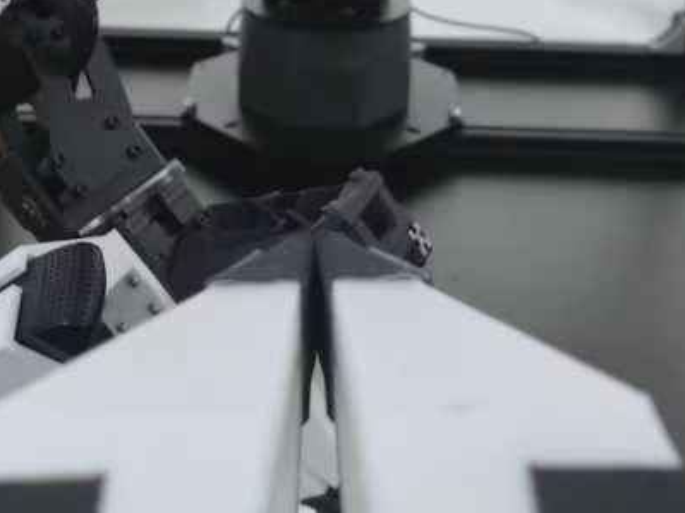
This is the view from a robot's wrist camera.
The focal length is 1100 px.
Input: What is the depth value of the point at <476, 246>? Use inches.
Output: About 26.2 inches from the camera.
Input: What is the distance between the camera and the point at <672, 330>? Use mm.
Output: Somewhere near 602 millimeters.
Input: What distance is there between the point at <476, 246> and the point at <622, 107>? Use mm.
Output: Just about 238 millimeters.
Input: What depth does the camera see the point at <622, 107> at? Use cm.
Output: 83.2 centimeters, roughly.
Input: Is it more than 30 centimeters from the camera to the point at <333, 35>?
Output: Yes.
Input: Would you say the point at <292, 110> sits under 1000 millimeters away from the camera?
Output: Yes.
